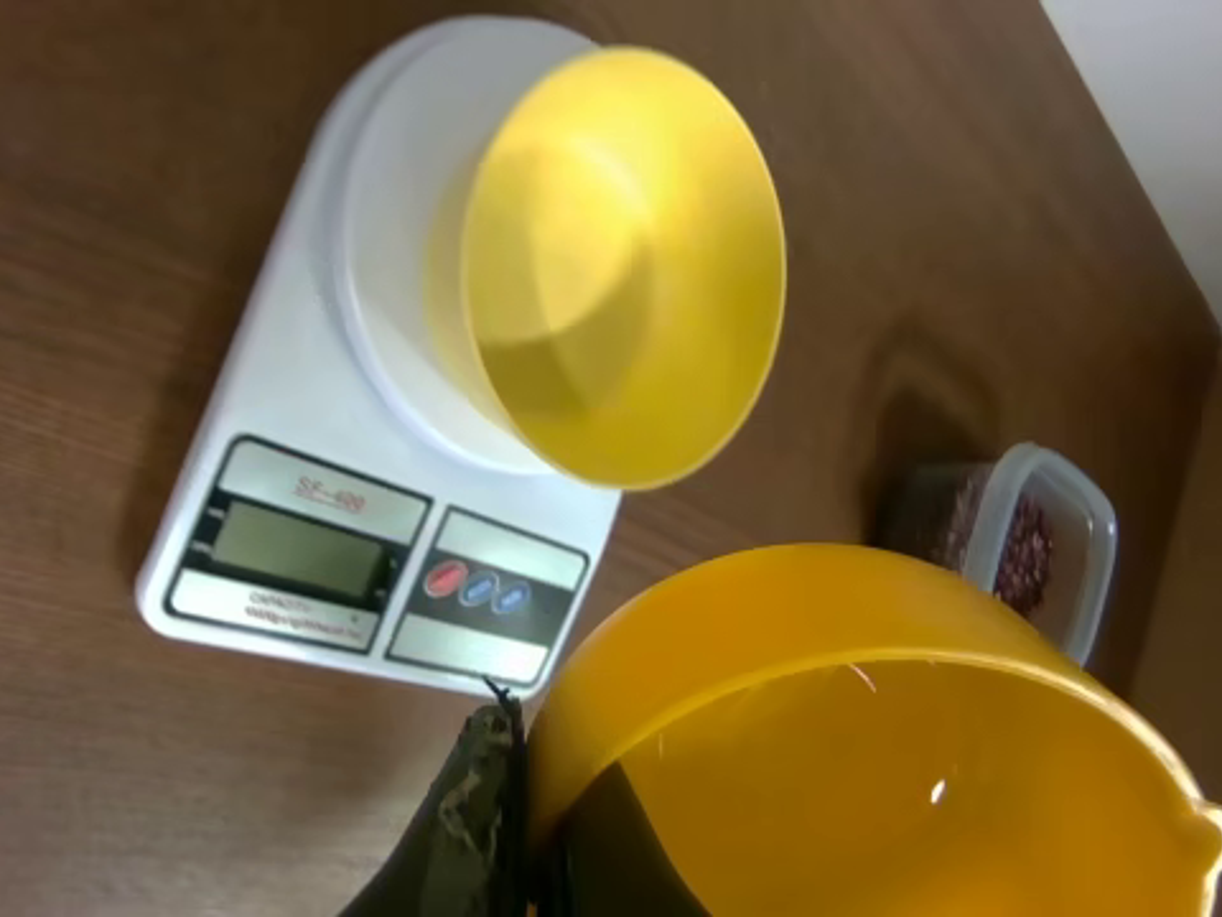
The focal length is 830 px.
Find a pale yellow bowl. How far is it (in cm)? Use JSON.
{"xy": [609, 301], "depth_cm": 28.0}
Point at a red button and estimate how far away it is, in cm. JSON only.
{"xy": [444, 576], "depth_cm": 27.9}
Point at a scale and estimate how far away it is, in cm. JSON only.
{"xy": [378, 548], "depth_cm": 26.3}
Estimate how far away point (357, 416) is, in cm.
25.0
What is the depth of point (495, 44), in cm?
24.7
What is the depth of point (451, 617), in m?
0.285
